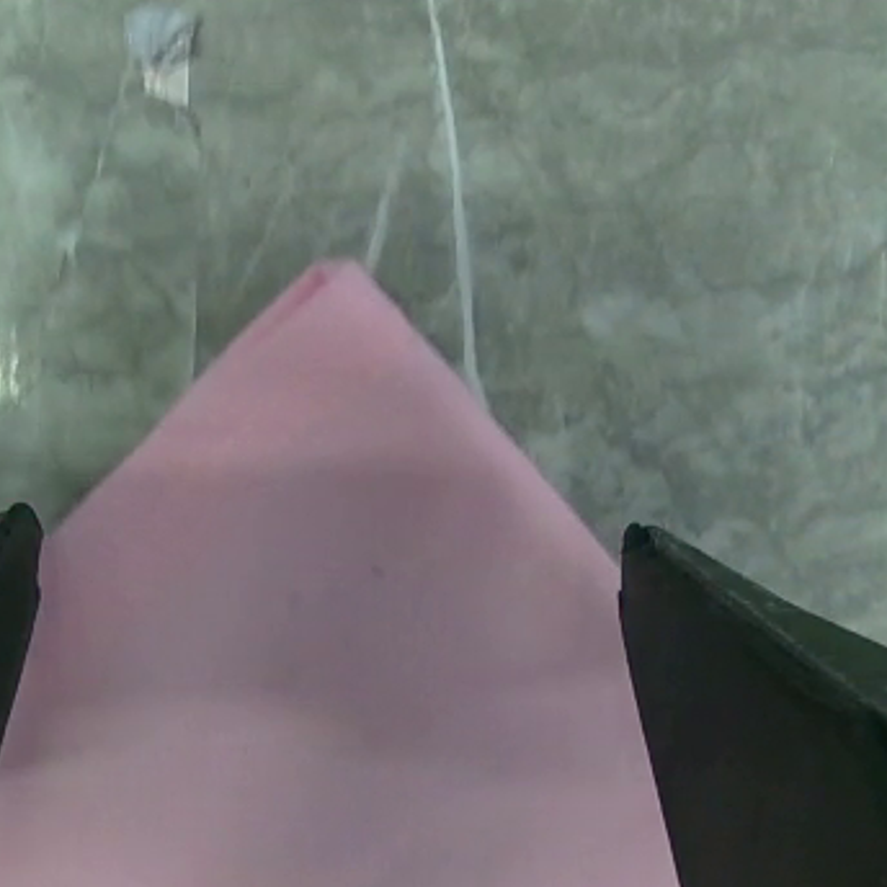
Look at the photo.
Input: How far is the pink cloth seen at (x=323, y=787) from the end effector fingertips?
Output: 0.054 m in a straight line.
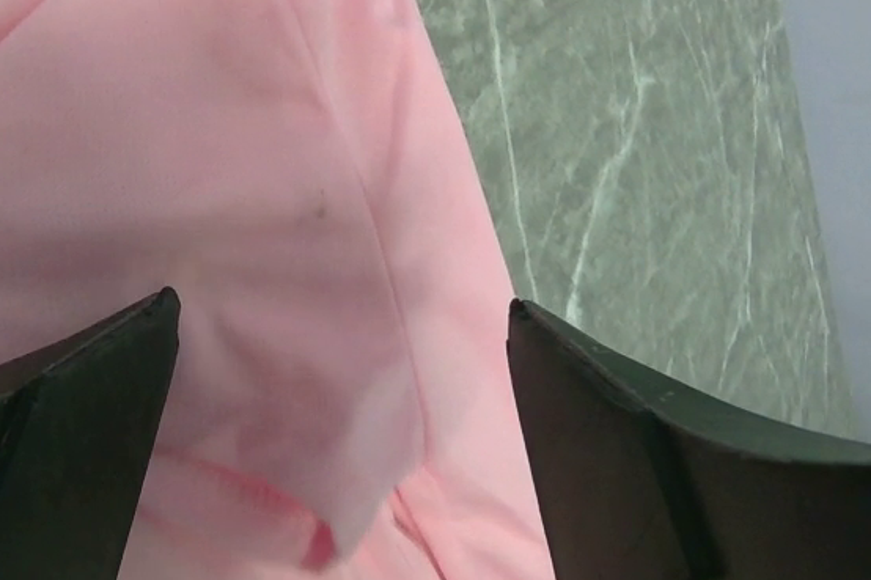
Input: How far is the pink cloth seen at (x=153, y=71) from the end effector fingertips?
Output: 0.078 m in a straight line.
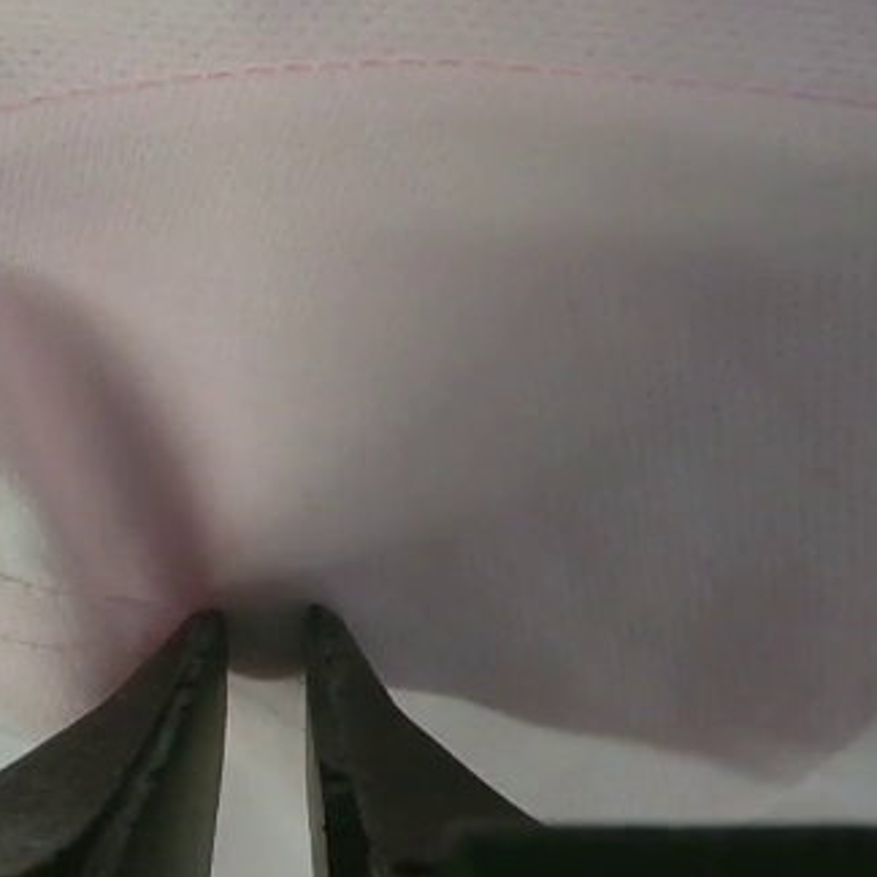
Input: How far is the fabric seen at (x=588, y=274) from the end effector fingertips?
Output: 0.065 m in a straight line.
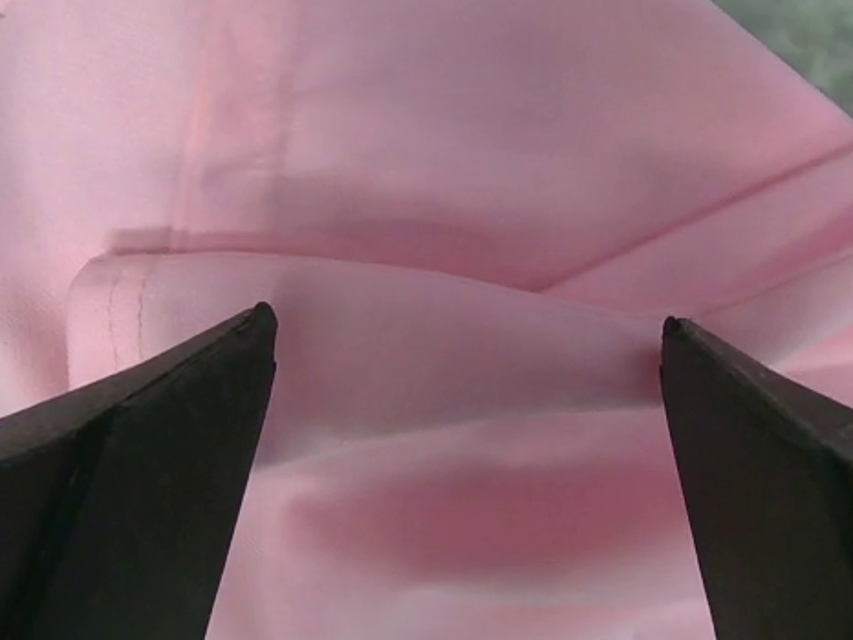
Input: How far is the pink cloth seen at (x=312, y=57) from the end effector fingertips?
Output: 0.070 m in a straight line.
